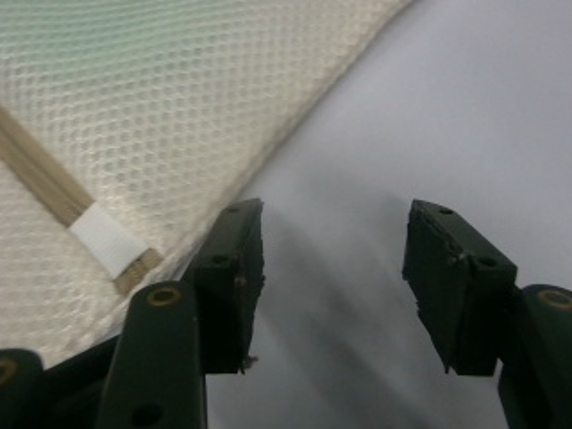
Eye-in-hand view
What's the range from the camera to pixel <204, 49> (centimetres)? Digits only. 16
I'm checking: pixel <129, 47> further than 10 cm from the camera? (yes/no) yes
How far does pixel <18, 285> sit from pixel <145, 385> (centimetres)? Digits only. 10
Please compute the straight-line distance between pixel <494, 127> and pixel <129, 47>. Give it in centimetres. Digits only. 15
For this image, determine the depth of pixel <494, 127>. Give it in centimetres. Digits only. 15
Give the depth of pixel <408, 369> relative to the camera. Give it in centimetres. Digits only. 12
